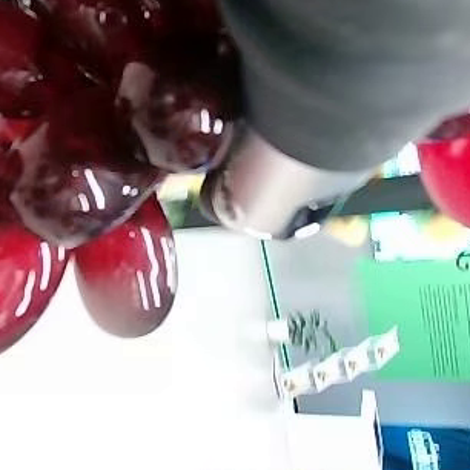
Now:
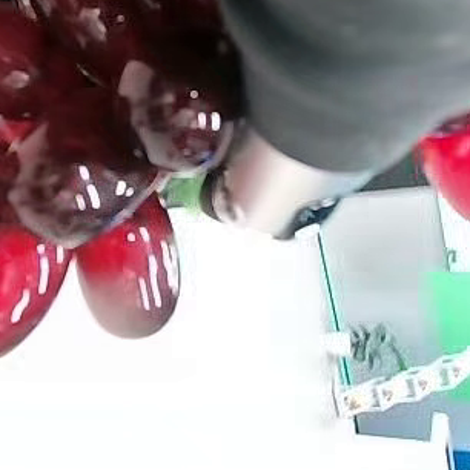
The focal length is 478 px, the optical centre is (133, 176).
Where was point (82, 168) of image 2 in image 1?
moved
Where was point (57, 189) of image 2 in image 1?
moved
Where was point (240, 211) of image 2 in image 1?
on the gripper
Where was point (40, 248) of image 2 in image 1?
on the gripper
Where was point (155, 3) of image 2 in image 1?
on the gripper
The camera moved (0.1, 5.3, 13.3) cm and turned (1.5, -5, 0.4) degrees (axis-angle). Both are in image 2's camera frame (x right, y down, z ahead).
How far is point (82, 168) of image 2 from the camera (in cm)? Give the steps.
In image 1: it moved, so can't triangulate
Estimated depth ≈ 8.7 cm
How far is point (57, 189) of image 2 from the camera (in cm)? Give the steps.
In image 1: it moved, so can't triangulate
Estimated depth ≈ 8.6 cm
